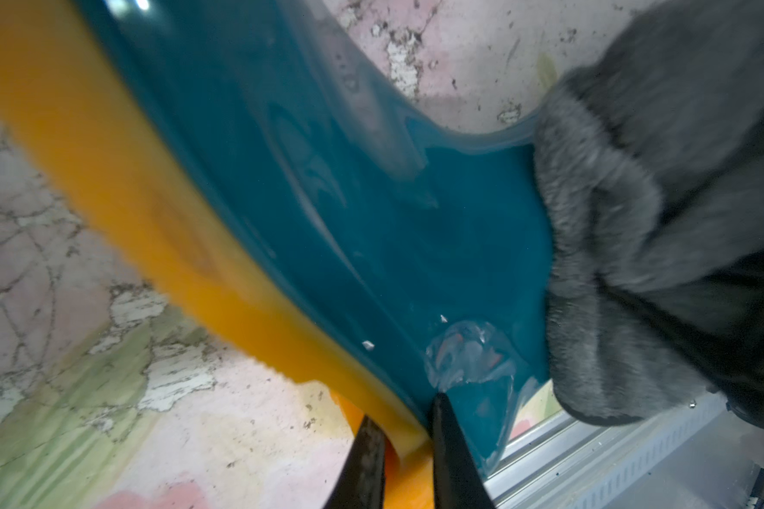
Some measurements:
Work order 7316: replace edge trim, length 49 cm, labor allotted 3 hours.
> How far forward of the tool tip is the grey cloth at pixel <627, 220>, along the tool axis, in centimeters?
2.3 cm.
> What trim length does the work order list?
The work order lists a trim length of 49 cm.
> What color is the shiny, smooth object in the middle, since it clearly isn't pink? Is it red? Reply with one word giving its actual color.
Teal
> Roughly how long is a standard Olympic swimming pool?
50 meters
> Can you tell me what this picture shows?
A close-up of a glossy curved object with a yellow-orange edge, next to a soft fuzzy fabric, on a worn surface with a faded floral-looking pattern.
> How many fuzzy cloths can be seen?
One
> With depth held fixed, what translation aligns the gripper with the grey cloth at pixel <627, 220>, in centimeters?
6.9 cm right and 5.4 cm up should do it.
